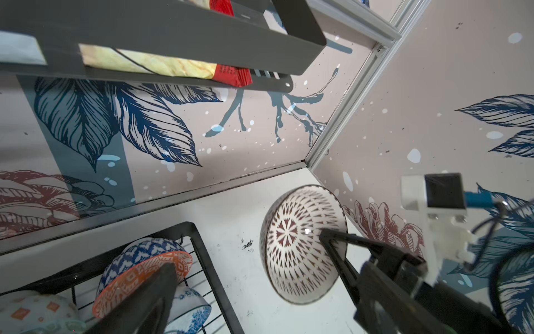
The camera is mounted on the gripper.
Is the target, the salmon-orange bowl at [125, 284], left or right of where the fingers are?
left

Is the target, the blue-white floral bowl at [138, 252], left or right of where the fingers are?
left

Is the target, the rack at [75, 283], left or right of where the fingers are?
left

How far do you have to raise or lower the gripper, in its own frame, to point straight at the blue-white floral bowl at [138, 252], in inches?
down: 4.4 inches

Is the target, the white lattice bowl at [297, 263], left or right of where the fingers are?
right

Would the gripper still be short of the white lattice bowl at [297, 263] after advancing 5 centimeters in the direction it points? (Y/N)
Y

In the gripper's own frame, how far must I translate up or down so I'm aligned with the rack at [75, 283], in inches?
down: 6.6 inches

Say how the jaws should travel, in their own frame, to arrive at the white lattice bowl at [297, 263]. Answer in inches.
right: 1.6 inches, then down: 4.8 inches, then forward: 3.7 inches

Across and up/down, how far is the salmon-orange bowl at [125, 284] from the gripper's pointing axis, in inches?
left: 6.3 inches, then down: 4.9 inches

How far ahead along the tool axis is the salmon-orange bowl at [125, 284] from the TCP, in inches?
2.9 inches

